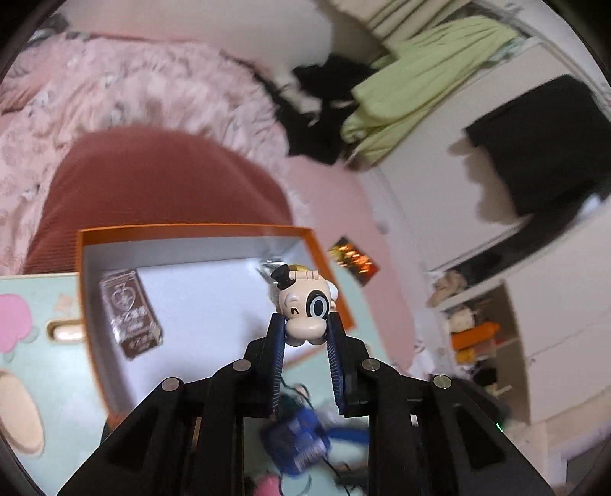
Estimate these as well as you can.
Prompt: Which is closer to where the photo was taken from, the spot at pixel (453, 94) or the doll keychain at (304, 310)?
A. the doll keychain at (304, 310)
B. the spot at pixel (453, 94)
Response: A

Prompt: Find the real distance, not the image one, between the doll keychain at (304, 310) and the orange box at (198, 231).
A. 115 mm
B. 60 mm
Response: A

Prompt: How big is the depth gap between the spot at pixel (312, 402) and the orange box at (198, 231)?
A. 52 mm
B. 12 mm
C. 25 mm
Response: A

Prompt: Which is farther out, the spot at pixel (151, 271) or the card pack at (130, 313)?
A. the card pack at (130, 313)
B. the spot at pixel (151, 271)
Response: B

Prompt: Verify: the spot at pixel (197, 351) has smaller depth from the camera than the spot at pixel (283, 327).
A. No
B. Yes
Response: A

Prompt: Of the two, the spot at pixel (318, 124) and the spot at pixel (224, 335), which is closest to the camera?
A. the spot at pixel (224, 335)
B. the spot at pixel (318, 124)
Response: A

